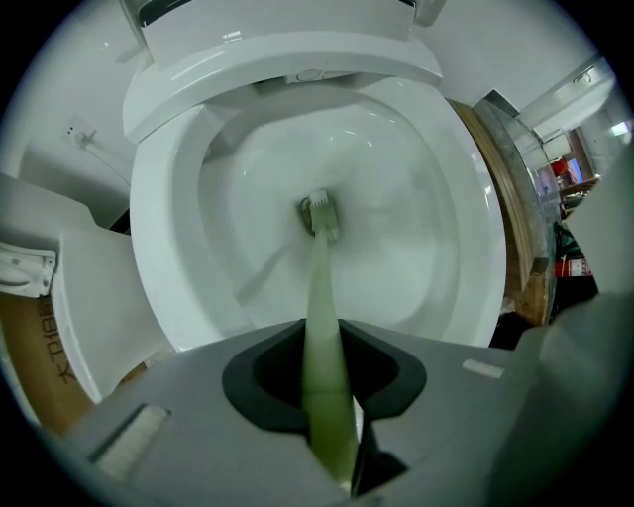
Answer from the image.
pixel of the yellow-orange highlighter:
not in frame
the spot at 358,338–the spot at 410,160 distance (inches):
9.7
